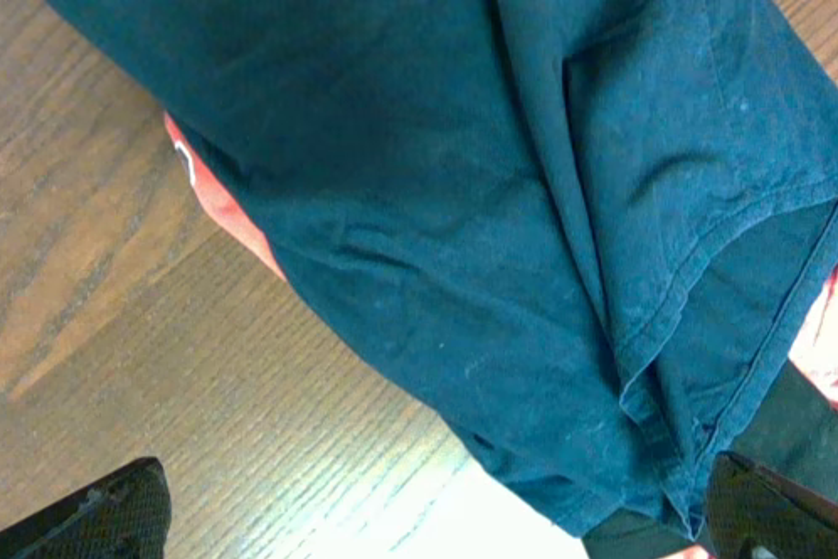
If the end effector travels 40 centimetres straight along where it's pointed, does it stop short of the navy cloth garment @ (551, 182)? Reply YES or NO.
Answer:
NO
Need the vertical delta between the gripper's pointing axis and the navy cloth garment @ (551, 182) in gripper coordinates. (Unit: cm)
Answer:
up: 2.4 centimetres
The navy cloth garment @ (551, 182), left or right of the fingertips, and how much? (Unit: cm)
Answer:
right: 4.6 centimetres
